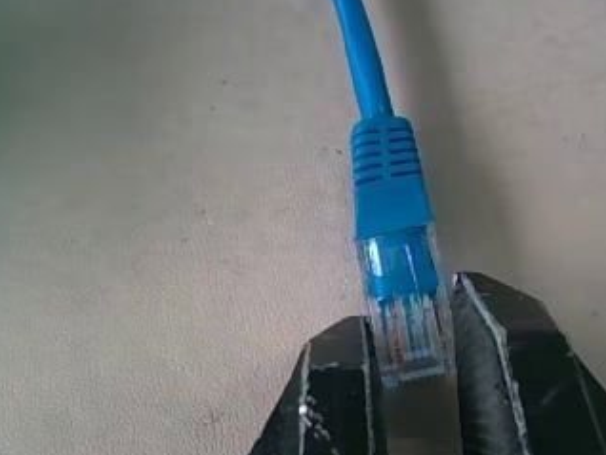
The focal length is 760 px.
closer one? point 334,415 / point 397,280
point 334,415

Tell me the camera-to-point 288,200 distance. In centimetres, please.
12.1 cm

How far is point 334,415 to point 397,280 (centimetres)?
3.5 cm

